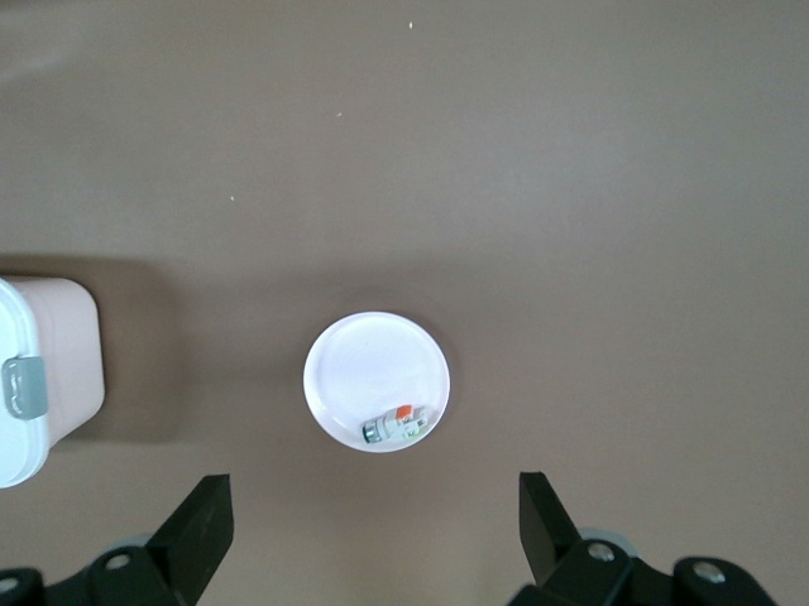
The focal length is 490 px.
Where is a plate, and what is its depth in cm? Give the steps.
Pixel: (374, 362)
Edges: (304, 382), (449, 382)
Size in pixels = 449 − 304 = 145 px
Physical size ≈ 18.5 cm
Depth = focal length × physical size ÷ size in pixels = 490 × 18.5 ÷ 145 = 62.5 cm
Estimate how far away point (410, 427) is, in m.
0.615
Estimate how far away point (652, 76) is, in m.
0.547
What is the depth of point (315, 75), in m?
0.576
